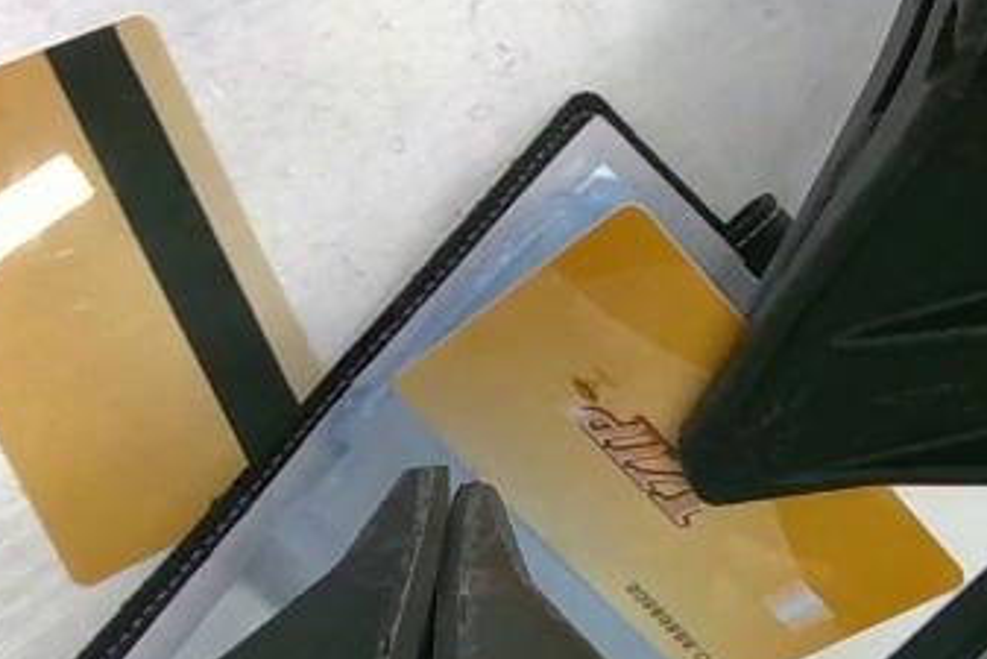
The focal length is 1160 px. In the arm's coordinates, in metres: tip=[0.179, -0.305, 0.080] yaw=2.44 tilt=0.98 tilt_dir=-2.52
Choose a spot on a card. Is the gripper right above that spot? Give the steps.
Card: pixel (563, 391)
Spot straight below the gripper: (345, 482)
Offset right in the image ≈ 0.026 m
Offset up in the image ≈ 0.016 m
Image right, in the arm's axes = (cos(yaw), sin(yaw)) = (cos(2.44), sin(2.44)) = (-0.764, 0.645)
Image up, in the arm's axes = (-sin(yaw), cos(yaw)) = (-0.645, -0.764)
Move = offset right × image right + offset up × image up = 0.026 × (-0.764, 0.645) + 0.016 × (-0.645, -0.764) = (-0.030, 0.005) m
Target = tip + move = (0.179, -0.305) + (-0.030, 0.005) = (0.149, -0.300) m
Distance to move = √((-0.030)² + 0.005²) = 0.030 m
Lined up (within 0.02 m)? 0.030 ≥ 0.02, so no
